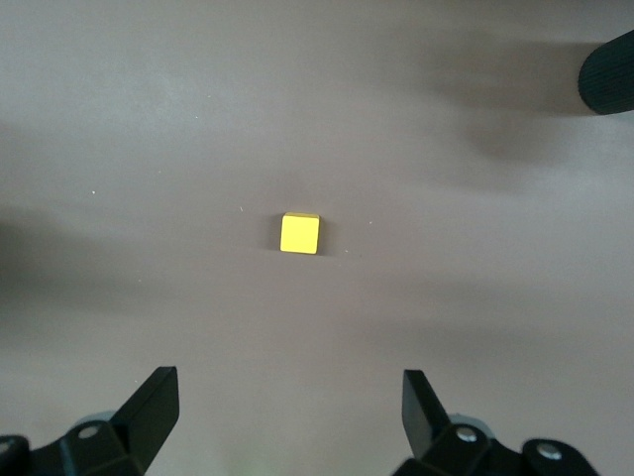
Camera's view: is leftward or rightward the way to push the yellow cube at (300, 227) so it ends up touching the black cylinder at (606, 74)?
rightward

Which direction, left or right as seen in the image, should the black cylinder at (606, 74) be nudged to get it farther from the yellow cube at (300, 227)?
right

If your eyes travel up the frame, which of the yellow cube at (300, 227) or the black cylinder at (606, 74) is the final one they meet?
the black cylinder

